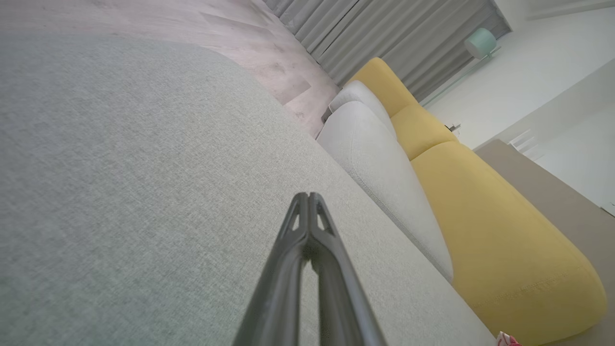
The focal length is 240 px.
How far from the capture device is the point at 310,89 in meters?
2.122

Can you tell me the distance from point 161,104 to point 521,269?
94.9 centimetres

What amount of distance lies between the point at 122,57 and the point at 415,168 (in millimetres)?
1567

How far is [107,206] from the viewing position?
0.128m

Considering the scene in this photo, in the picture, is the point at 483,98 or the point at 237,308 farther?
the point at 483,98

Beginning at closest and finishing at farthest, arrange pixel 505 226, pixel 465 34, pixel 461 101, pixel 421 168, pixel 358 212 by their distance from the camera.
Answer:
pixel 358 212 < pixel 505 226 < pixel 421 168 < pixel 461 101 < pixel 465 34

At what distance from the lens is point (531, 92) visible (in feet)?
5.469

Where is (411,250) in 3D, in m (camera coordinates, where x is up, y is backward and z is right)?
(-0.125, -0.431, 0.194)

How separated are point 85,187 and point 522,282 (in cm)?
95.4

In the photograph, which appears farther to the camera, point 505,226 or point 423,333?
point 505,226

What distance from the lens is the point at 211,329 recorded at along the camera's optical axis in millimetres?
131

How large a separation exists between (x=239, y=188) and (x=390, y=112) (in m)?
2.784

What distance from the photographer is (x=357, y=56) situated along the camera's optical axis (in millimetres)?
3234

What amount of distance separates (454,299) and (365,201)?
0.851 ft

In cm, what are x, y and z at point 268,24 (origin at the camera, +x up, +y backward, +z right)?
(167.9, -244.5, -40.6)

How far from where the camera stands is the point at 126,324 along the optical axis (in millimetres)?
108

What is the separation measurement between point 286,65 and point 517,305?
2.097 metres

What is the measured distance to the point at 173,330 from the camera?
119mm

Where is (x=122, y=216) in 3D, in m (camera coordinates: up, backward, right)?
(-0.019, -0.131, -0.105)

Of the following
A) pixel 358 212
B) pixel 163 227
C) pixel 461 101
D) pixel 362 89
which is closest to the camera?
pixel 163 227

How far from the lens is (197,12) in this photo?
1304 mm

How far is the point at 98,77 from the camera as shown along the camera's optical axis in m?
0.177
